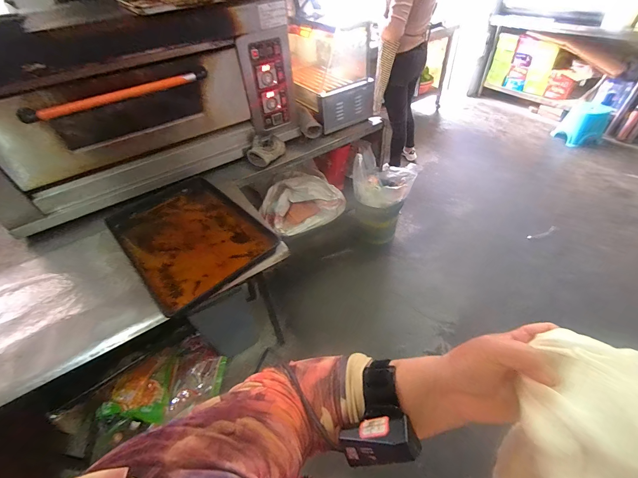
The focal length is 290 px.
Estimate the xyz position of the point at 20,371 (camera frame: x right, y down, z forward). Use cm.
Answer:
(-77.8, 34.6, 76.3)

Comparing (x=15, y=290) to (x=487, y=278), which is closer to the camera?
(x=15, y=290)

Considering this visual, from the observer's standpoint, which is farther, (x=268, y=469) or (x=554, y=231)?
(x=554, y=231)

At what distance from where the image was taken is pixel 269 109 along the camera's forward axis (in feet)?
4.740

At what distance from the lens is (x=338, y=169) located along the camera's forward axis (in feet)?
6.552

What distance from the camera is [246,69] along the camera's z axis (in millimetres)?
1303

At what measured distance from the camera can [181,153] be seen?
1366mm

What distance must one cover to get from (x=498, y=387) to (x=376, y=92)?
2.110 m

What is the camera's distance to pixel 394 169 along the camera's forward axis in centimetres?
187.5

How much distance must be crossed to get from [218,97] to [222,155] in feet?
0.859

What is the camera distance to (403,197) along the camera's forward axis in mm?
1692

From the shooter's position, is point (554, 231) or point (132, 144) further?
point (554, 231)

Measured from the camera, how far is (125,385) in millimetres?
1287

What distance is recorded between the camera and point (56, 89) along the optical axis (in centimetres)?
101.1

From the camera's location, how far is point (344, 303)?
1.982 m

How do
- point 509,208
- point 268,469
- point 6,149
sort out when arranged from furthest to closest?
point 509,208, point 6,149, point 268,469

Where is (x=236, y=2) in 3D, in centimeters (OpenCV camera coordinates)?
(-31.7, -90.7, 112.2)

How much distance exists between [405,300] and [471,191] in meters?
1.059

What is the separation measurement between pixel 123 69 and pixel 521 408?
1401 mm

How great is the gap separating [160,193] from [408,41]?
166.1 cm

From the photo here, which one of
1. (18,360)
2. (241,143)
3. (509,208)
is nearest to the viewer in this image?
(18,360)

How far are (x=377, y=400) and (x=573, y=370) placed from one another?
0.168 meters

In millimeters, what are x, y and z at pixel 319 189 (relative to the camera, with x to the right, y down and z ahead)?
(6, -308, 1828)
